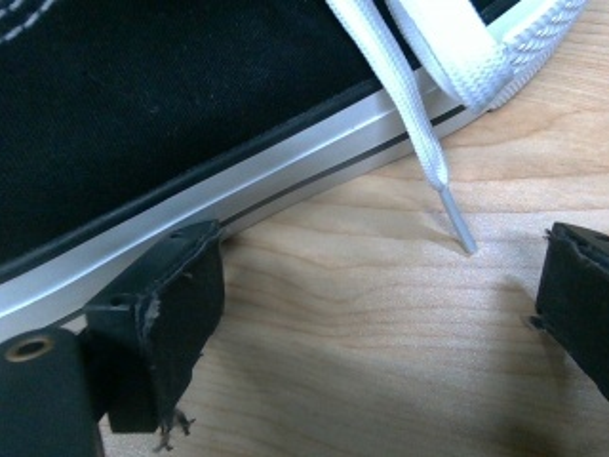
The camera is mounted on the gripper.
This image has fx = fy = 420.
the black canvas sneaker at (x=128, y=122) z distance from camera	78 mm
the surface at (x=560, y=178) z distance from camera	115 mm
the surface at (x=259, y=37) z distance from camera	83 mm
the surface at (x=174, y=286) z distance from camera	68 mm
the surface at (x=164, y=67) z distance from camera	77 mm
